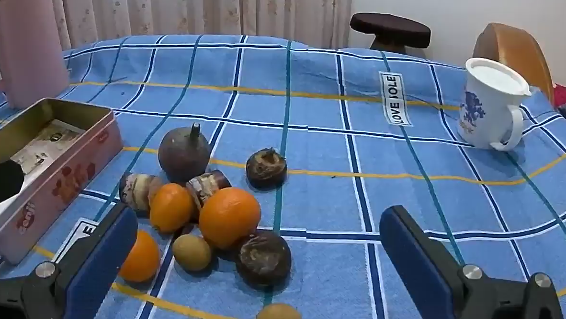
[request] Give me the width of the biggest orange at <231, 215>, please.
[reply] 4.6cm.
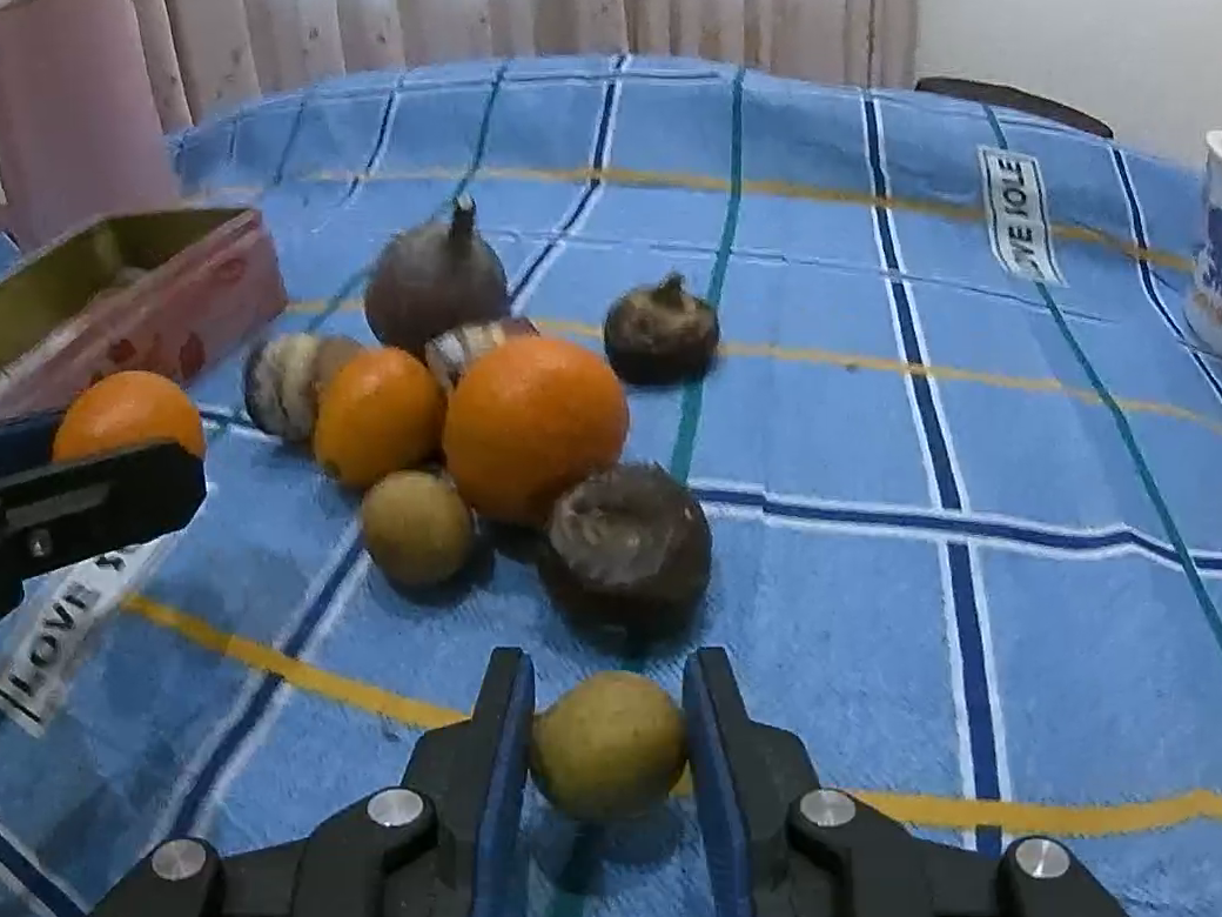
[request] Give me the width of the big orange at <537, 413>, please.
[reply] 4.5cm.
